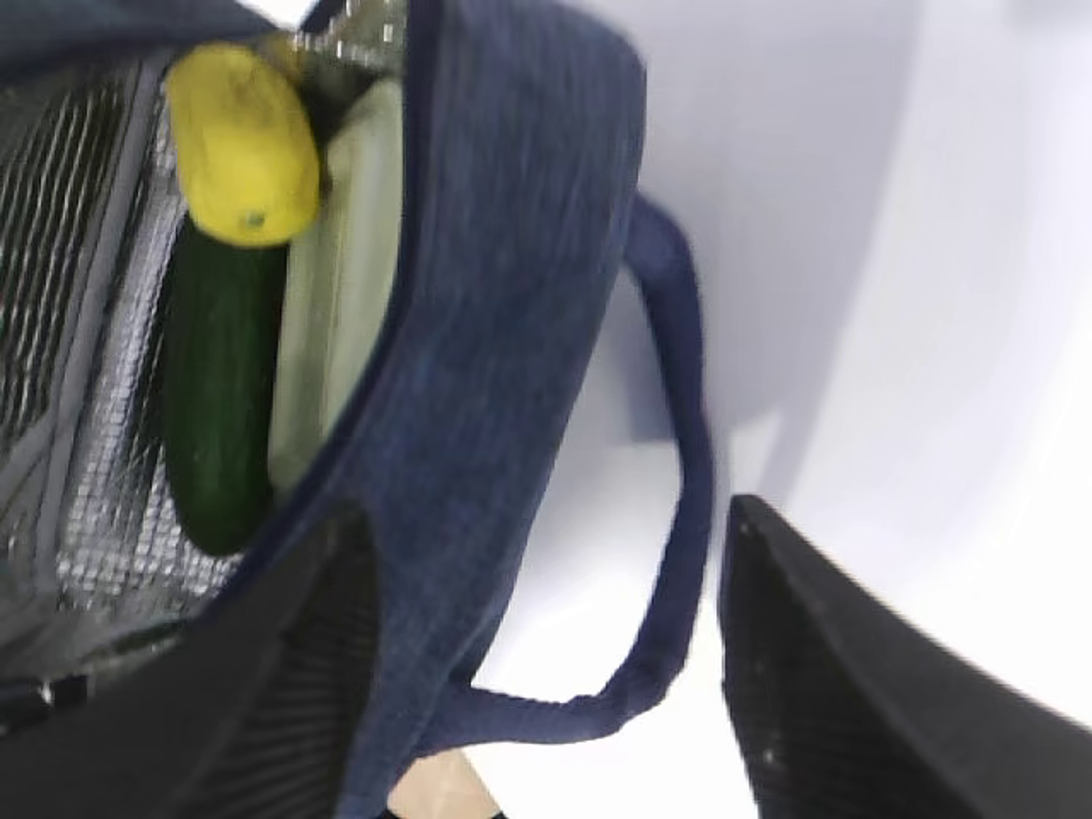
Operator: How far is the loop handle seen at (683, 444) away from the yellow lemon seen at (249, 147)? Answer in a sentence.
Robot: I get 15.8 cm.
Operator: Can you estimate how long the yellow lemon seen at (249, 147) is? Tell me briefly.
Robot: Best guess, 6.3 cm.
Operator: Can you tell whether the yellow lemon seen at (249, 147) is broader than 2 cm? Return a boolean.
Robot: True
